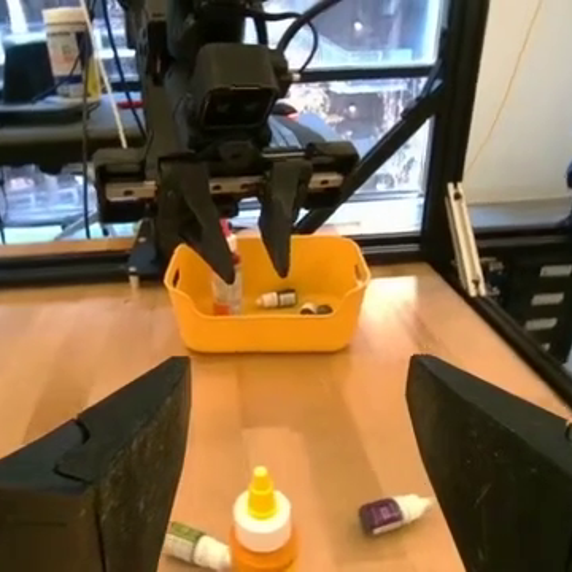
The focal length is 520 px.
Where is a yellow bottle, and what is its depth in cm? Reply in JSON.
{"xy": [264, 545], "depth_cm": 23.7}
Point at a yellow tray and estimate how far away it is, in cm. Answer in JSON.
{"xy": [328, 277], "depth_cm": 60.9}
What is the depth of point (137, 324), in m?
0.591
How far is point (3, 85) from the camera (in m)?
2.531
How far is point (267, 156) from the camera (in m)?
0.359
